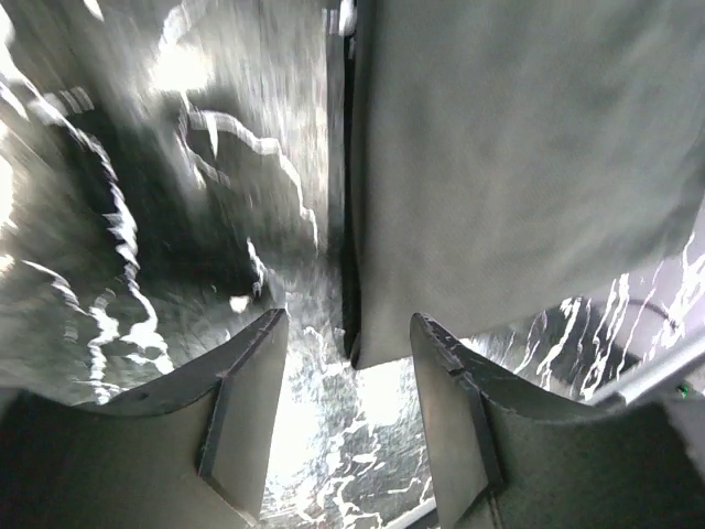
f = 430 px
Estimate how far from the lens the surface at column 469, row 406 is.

0.076 metres

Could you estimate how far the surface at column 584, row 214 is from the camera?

0.227 metres

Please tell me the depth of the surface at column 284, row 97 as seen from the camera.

0.126 metres

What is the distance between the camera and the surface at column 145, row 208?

0.120 metres

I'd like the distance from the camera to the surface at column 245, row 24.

0.113 metres

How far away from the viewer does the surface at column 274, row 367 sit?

0.124 metres

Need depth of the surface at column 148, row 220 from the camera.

0.122 metres

